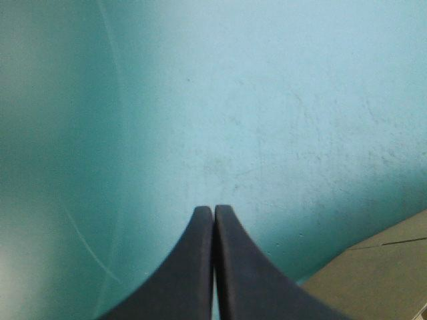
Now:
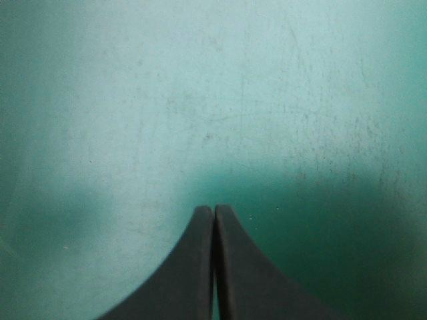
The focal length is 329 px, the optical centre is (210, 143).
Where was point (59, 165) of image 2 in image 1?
[140, 220]
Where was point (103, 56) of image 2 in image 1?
[158, 146]
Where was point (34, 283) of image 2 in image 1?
hidden
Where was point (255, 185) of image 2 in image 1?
[279, 219]
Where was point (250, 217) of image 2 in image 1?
[278, 244]
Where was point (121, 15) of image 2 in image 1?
[167, 117]
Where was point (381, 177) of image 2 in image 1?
[404, 199]
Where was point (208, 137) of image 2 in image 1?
[236, 187]
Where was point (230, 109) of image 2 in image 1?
[251, 164]
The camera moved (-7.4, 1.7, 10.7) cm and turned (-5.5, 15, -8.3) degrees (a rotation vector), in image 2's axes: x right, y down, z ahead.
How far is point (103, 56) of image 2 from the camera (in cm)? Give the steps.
In image 1: (158, 146)
Lens distortion: small
With the camera's turn undone = (158, 146) rotated by (5.5, -15, 8.3) degrees = (66, 98)
Shift in y = 98 - 56 = 42 px
Pixels from centre = 98 - 143 = -45 px
Depth = (focal length × move down - pixels from centre × move ahead) / shift = (329 × 1.7 - (-45) × 10.7) / 42 = (559.3 - (-481.5)) / 42 = 1040.8 / 42 = 24.8 cm
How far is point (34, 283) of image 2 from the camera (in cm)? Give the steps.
In image 1: hidden, so can't triangulate
Depth by eye ≈ 20.8 cm
